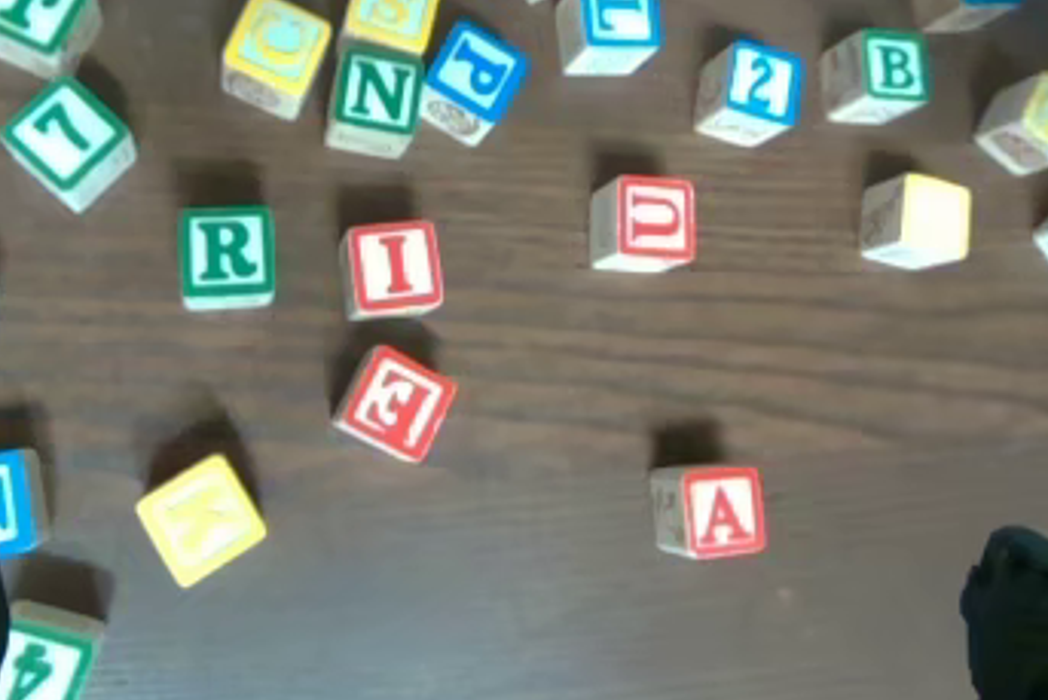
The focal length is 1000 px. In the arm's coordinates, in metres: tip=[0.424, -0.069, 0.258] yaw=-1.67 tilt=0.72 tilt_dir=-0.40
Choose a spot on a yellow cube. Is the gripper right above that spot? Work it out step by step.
Yellow cube: pixel (203, 515)
Spot straight below the gripper: (274, 498)
Gap right in the picture ≈ -0.024 m
Gap up in the picture ≈ -0.004 m
Picture right, in the arm's axes = (cos(yaw), sin(yaw)) = (cos(-1.67), sin(-1.67)) = (-0.099, -0.995)
Picture up, in the arm's axes = (-sin(yaw), cos(yaw)) = (0.995, -0.099)
Move = gap right × picture right + gap up × picture up = -0.024 × (-0.099, -0.995) + (-0.004) × (0.995, -0.099) = (-0.002, 0.024) m
Goal = tip + move = (0.424, -0.069) + (-0.002, 0.024) = (0.422, -0.045) m
Distance to move = √((-0.002)² + 0.024²) = 0.024 m
Lined up (within 0.02 m)? 0.024 ≥ 0.02, so no
